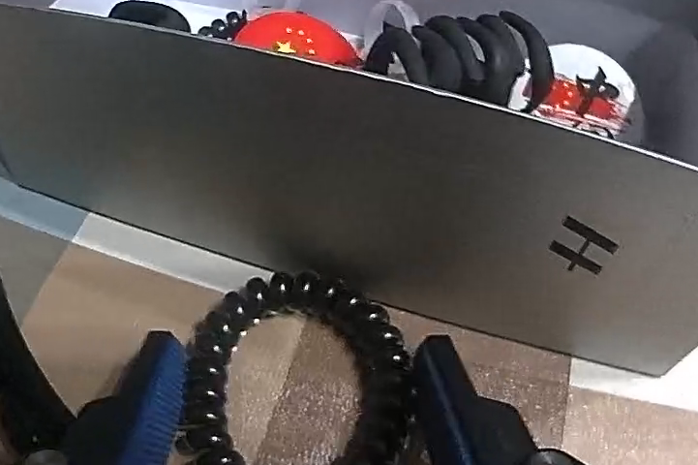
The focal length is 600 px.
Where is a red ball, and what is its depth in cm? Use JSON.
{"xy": [288, 32], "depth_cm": 16.5}
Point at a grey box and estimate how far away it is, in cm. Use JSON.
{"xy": [467, 211], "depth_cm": 10.2}
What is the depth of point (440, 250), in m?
0.113
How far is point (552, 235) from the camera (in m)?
0.099
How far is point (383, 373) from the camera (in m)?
0.121
